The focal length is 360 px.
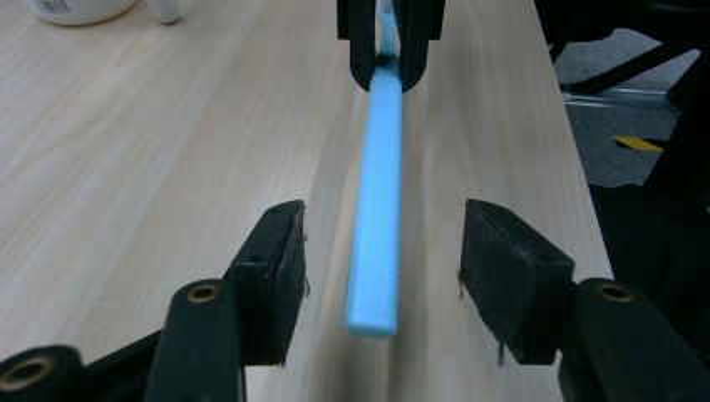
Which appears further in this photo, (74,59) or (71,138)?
(74,59)

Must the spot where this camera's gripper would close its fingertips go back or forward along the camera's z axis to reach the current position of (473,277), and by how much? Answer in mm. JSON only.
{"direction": "back", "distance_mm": 21}

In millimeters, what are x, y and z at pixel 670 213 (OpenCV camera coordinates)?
(205, 8, 234)

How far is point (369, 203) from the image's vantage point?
103mm

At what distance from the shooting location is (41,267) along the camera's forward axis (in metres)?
0.140

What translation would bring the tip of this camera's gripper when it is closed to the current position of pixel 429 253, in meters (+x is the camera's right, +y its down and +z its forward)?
(0.020, 0.013, 0.031)

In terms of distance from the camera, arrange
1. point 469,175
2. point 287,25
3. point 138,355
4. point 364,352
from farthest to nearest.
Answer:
1. point 287,25
2. point 469,175
3. point 364,352
4. point 138,355

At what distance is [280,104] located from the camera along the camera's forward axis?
19.5cm

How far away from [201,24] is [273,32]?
0.165 feet

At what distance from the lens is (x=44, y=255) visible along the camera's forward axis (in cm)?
14.3

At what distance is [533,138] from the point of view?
0.183 meters

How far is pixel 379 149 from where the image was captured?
11.8 cm

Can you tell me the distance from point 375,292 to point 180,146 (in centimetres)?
13.8

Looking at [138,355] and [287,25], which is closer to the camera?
[138,355]

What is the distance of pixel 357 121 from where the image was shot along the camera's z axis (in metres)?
0.188

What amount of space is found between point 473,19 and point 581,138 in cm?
106.5

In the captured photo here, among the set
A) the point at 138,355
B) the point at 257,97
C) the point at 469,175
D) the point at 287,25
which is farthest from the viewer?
the point at 287,25

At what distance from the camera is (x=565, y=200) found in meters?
0.161

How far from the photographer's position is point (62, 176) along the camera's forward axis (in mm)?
166

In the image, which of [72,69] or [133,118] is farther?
[72,69]

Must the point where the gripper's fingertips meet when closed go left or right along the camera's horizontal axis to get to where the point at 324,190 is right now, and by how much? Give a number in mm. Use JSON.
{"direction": "left", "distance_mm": 23}

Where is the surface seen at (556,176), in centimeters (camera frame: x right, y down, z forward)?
(9.4, -1.1, 16.8)

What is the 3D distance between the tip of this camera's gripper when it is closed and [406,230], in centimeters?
4.0

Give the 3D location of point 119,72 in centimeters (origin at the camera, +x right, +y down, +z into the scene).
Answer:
(-13.7, -7.5, 21.0)

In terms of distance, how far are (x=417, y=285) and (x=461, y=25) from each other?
0.622 feet

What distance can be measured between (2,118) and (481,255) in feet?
0.794

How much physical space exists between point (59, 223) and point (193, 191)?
0.055m
